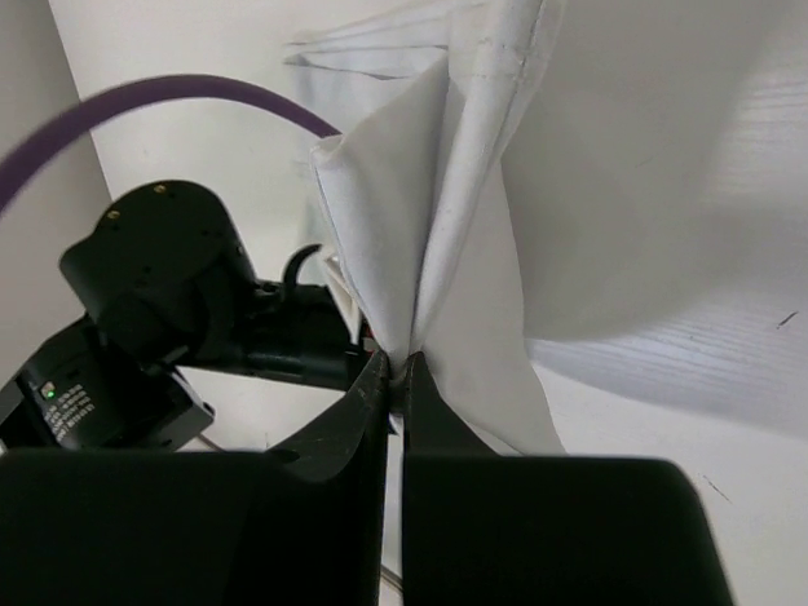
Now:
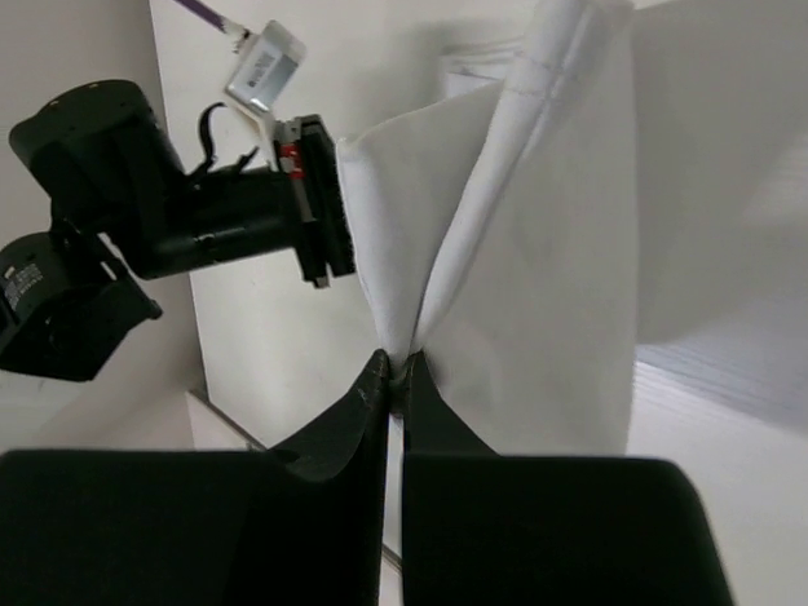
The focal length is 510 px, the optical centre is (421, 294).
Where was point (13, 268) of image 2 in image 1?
moved
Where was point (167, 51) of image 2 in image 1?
[82, 78]
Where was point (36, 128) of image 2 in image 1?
moved
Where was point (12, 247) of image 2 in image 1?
moved
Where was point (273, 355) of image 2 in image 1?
hidden
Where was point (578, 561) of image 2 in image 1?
on the gripper
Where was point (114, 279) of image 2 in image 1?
moved
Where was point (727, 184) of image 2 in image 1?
[559, 134]
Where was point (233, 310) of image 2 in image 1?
hidden
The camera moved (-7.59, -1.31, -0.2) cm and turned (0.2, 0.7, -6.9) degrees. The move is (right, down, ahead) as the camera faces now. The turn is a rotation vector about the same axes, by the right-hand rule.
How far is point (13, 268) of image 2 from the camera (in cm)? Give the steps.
Match in image 1: it moved, so can't triangulate
Estimated depth ~ 28.4 cm
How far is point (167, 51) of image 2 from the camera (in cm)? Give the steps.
Match in image 1: (82, 78)
Lens distortion: small
Corrected for the turn = (82, 78) rotated by (-0.2, -0.7, 6.9) degrees = (102, 39)
Disparity in x = 102 - 167 = -65 px
Pixels from centre = 102 - 421 = -319 px
Depth = (focal length * move right - pixels from centre * move ahead) / disparity = (510 * (-7.59) - (-319) * (-0.2)) / (-65) = (-3870.9 - 63.8) / (-65) = -3934.7 / (-65) = 60.5 cm
